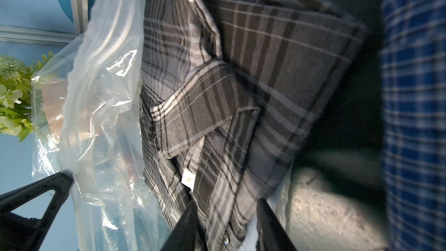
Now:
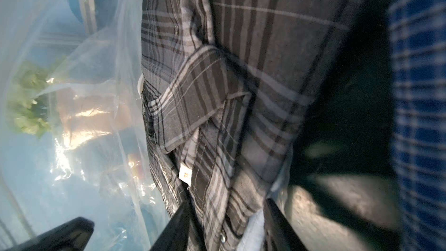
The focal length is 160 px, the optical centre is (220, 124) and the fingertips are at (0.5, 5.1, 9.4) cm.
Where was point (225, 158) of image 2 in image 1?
[232, 165]
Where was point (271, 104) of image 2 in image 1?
[280, 117]
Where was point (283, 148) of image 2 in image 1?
[289, 157]
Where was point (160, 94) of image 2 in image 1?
[163, 101]
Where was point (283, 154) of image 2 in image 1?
[288, 162]
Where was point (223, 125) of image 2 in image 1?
[230, 134]
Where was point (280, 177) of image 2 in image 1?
[282, 183]
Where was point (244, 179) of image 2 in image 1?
[249, 185]
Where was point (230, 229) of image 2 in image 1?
[232, 232]
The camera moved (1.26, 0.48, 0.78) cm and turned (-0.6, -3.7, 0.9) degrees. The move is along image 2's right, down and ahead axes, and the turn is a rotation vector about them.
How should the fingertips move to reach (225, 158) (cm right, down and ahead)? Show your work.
Match in image 1: (232, 165)
Lens distortion: small
With the camera's turn undone = (232, 165) rotated by (0.6, 3.7, -0.9) degrees = (243, 163)
Disparity in x = 243 - 225 = 18 px
Pixels from centre = 243 - 220 = 23 px
Depth = (focal length * move right - pixels from centre * move ahead) / disparity = (160 * 1.26 - 23 * 0.78) / 18 = (201.6 - 17.94) / 18 = 183.66 / 18 = 10.2 cm
Right of the camera ≈ 0.3 cm
Down from the camera ≈ 2.0 cm
Offset = (right, down, depth) - fingertips = (0.3, 2.0, 10.2) - (0.5, 5.1, 9.4) = (-0.2, -3.1, 0.8) cm
Between the fingers? no
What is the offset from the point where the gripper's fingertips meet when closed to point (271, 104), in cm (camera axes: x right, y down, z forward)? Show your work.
Match in image 1: (280, 117)
Lens distortion: small
With the camera's turn undone = (280, 117) rotated by (0.6, 3.7, -0.9) degrees = (292, 114)
Disparity in x = 292 - 271 = 21 px
Pixels from centre = 292 - 220 = 72 px
Depth = (focal length * move right - pixels from centre * move ahead) / disparity = (160 * 1.26 - 72 * 0.78) / 21 = (201.6 - 56.16) / 21 = 145.44 / 21 = 6.9 cm
Right of the camera = (x - centre x) * depth / focal length = (271 - 220) * 6.9 / 160 = 2.2 cm
Down from the camera = (y - centre y) * depth / focal length = (104 - 124) * 6.9 / 160 = -0.9 cm
Offset = (right, down, depth) - fingertips = (2.2, -0.9, 6.9) - (0.5, 5.1, 9.4) = (1.7, -6.0, -2.5) cm
Between the fingers? no
